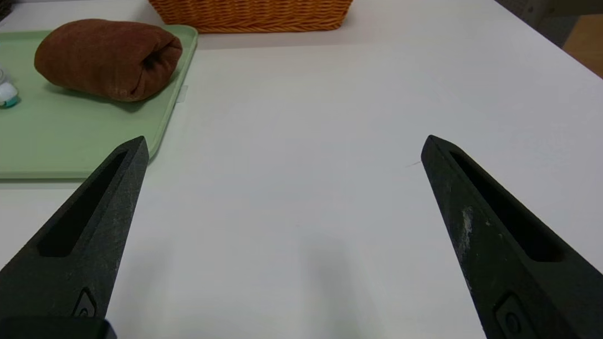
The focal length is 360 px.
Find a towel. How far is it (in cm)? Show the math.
Pixel: (108, 59)
Edge pixels: (39, 45), (174, 70)
Span in pixels = √((174 - 39)² + (70 - 45)²) = 137 px
Real span ≈ 12.8 cm
Distance from the camera = focal length × real span / span in pixels = 360 × 12.8 / 137 = 33.6 cm
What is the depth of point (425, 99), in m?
0.33
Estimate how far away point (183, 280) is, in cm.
20.6
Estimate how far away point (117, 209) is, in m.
0.09
